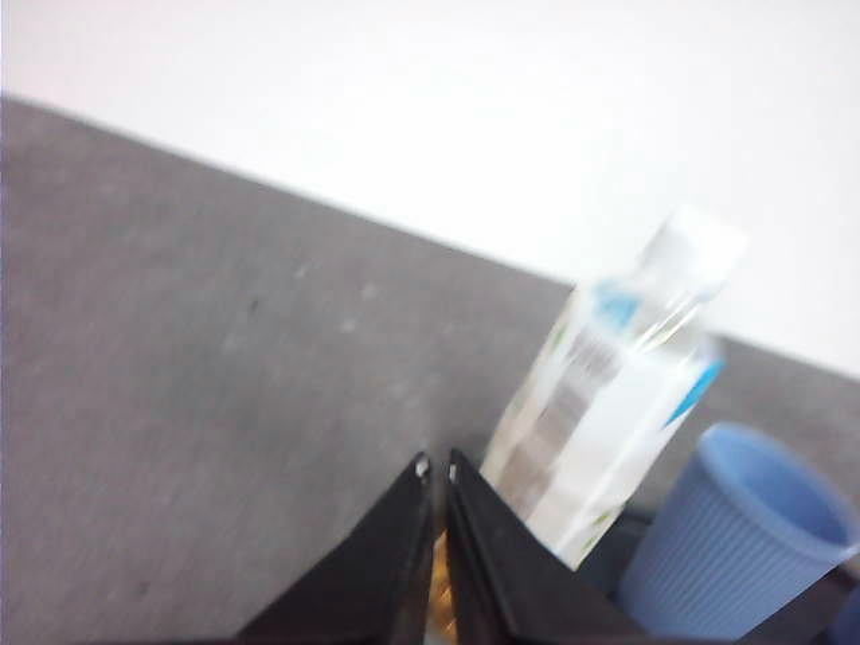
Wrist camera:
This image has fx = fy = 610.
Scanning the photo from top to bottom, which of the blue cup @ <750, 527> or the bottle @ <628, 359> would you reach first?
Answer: the bottle
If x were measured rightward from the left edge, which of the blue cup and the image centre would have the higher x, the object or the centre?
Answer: the object
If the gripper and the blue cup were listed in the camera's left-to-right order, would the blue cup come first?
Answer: no
